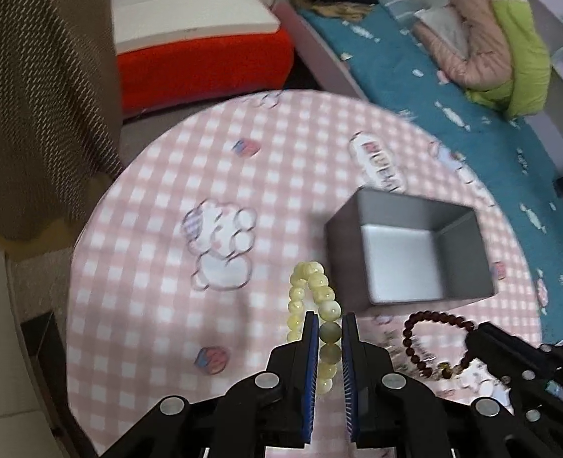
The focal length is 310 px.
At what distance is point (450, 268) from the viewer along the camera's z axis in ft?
0.98

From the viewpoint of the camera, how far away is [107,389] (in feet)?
0.61

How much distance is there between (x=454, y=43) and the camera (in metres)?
1.02

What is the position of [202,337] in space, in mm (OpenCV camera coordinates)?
(-64, 83, 224)

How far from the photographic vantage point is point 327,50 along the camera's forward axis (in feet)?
3.13

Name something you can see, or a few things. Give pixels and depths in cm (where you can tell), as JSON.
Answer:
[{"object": "pale yellow bead bracelet", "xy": [316, 289]}, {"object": "pink checked tablecloth", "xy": [154, 323], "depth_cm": 21.9}]

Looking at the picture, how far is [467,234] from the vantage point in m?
0.28

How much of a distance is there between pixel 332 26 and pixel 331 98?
867mm

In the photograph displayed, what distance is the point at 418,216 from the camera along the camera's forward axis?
0.944 ft

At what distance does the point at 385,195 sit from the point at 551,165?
5.413 feet

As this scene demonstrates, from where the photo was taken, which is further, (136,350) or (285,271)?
(285,271)

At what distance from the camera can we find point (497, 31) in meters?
0.85

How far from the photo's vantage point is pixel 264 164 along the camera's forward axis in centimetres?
30.3

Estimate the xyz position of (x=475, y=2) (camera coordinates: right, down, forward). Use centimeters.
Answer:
(78.4, -102.2, 85.9)

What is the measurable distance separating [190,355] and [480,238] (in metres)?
0.29

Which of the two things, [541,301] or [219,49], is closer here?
[541,301]

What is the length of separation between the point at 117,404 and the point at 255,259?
171mm

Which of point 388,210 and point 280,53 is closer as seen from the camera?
point 388,210
